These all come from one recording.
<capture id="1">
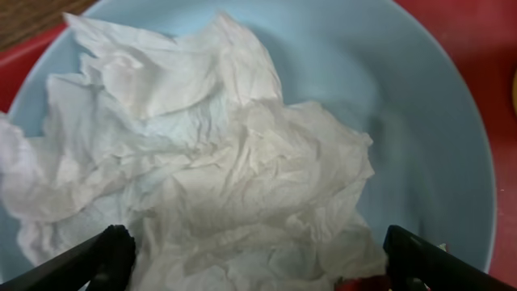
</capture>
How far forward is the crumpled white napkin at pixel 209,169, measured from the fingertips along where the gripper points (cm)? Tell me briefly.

Approximately 1.4 centimeters.

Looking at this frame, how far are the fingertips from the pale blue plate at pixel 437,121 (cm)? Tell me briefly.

Roughly 9.2 centimeters.

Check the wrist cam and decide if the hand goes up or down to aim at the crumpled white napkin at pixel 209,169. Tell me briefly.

Looks like up.

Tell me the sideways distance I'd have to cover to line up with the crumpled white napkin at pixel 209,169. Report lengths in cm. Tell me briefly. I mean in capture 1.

1.8 centimeters to the left, approximately.

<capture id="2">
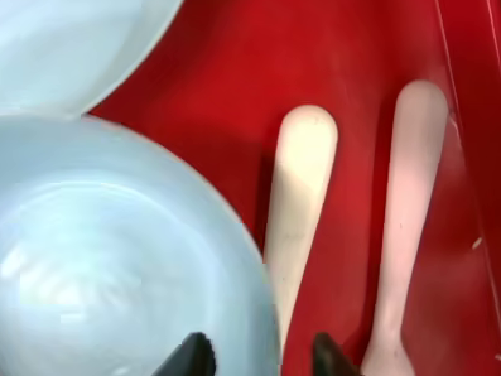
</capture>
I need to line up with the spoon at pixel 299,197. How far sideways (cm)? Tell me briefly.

Estimate: 1.4 centimeters to the right.

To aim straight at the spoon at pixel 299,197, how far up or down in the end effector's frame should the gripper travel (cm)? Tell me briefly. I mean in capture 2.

0.9 centimeters up relative to the gripper axis.

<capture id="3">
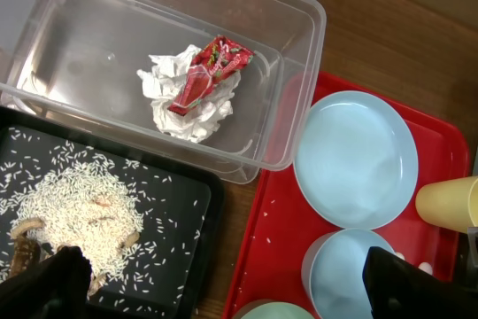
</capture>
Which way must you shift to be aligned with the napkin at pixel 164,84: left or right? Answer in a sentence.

I'd say left.

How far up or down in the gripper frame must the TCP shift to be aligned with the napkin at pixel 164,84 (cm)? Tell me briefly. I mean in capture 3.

Just 0.8 centimeters up.

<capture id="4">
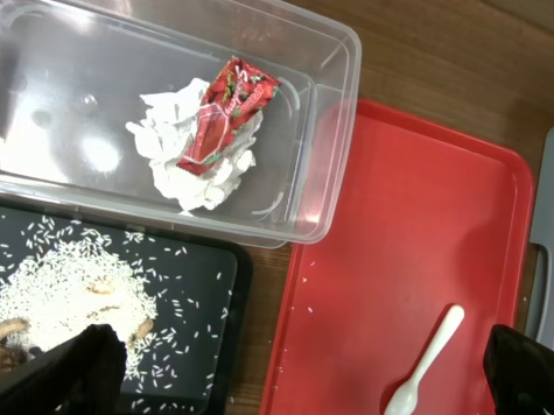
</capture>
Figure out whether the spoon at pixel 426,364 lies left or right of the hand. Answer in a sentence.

I'm going with right.

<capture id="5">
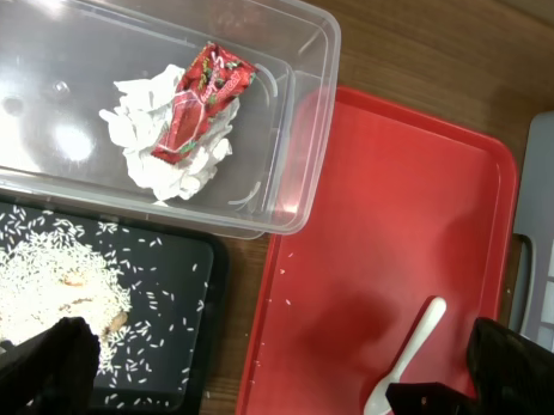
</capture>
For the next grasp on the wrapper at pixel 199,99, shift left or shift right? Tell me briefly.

left

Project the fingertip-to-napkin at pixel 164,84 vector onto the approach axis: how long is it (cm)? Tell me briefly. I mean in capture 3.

24.7 centimeters along the approach axis.

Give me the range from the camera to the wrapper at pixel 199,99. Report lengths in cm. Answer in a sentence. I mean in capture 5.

The wrapper at pixel 199,99 sits about 34.7 centimeters away.

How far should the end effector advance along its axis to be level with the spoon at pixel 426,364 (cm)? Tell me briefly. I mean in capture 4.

Roughly 24.2 centimeters ahead of the tips.

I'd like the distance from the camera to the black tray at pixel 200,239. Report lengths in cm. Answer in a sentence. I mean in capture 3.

That's 33.9 centimeters.

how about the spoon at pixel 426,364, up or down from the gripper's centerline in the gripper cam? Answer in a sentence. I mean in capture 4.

Nudge it down.

